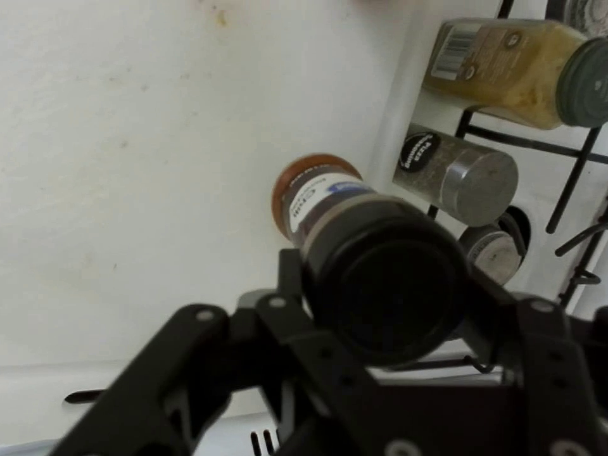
The dark green lid at pixel column 597, row 83 has a depth from the camera of 24 centimetres.
The picture puts the dark chili bottle at pixel column 319, row 199 at a depth of 17 centimetres.
Between the spot at pixel column 43, row 229 and the Pizza Seasoning jar at pixel column 455, row 174, the one more in the foreground is the spot at pixel column 43, row 229.
The depth of the spot at pixel column 40, row 55 is 19 centimetres.
The z-distance from the camera to the spot at pixel column 0, row 278 is 22 centimetres.
